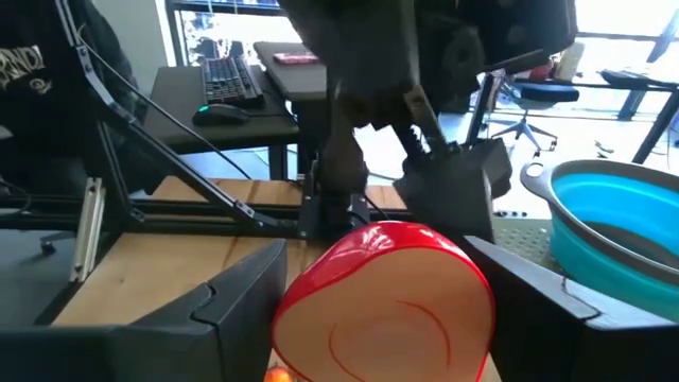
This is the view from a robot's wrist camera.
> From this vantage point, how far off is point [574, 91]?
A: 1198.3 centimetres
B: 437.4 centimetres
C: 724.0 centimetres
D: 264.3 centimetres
D: 264.3 centimetres
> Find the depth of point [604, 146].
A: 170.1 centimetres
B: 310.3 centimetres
B: 310.3 centimetres
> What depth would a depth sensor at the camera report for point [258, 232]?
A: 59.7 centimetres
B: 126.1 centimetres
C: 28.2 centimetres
A: 59.7 centimetres
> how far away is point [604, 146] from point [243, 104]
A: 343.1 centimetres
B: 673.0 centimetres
A: 343.1 centimetres
